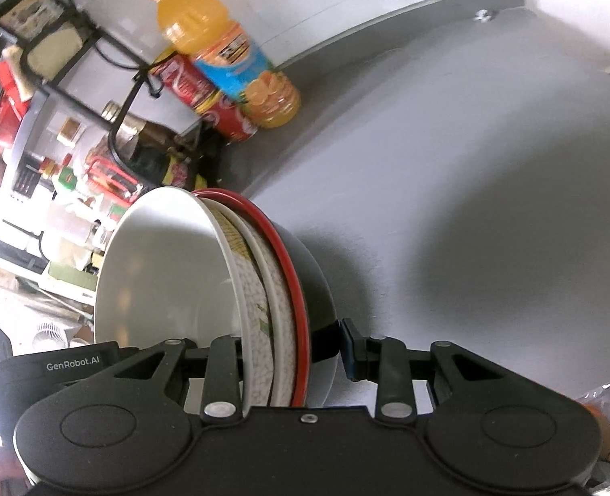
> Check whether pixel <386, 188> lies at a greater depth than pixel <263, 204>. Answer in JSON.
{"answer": false}
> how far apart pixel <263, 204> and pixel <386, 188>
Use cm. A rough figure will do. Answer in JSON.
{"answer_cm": 17}
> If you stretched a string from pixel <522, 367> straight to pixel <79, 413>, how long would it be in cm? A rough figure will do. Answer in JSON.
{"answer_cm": 27}
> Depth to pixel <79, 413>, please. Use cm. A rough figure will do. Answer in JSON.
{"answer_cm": 4}
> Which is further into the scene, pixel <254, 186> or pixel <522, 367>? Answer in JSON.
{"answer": "pixel <254, 186>"}
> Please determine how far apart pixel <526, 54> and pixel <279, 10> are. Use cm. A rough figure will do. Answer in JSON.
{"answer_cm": 35}
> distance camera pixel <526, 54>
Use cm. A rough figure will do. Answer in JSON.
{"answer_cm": 25}
